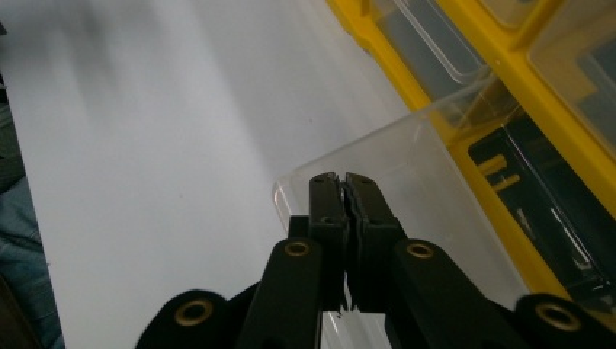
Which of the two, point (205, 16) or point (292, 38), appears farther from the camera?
point (205, 16)

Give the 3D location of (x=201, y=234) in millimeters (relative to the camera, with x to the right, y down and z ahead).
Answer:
(-86, 49, 255)

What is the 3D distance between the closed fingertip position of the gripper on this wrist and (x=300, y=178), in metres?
0.036

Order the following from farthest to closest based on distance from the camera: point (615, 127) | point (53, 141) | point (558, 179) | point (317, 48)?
point (53, 141) → point (317, 48) → point (558, 179) → point (615, 127)

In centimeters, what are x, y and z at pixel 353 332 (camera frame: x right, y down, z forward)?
(3.2, 10.8, 21.6)

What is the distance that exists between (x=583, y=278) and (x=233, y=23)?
0.338 m

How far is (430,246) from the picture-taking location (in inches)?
2.76

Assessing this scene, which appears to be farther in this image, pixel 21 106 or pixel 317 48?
pixel 21 106

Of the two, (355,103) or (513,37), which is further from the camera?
(355,103)

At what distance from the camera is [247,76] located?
11.28 inches

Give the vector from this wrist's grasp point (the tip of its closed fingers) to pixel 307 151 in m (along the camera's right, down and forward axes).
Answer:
(-0.009, -0.025, 0.144)

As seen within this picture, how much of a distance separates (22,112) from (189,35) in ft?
0.637

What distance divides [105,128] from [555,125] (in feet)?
1.123

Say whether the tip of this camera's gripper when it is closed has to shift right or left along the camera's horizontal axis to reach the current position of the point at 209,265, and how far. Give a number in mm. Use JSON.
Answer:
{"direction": "left", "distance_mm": 85}

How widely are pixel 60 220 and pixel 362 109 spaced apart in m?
0.285

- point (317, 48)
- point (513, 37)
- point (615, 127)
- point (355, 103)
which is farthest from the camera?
point (317, 48)

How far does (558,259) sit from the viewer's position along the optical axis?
196 mm

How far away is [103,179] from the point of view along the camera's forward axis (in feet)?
0.939

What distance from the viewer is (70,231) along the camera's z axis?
0.278 metres

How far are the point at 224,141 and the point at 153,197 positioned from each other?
0.078m

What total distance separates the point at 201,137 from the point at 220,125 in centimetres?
2.0

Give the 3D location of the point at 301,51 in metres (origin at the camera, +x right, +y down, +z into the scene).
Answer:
(-0.005, -0.110, 0.283)

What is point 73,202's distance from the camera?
28.6cm

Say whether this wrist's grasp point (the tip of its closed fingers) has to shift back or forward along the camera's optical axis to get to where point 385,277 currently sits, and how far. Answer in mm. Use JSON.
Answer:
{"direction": "back", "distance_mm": 37}

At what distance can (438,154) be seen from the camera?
0.480ft

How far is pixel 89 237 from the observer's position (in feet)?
0.896

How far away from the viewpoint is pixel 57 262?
272mm
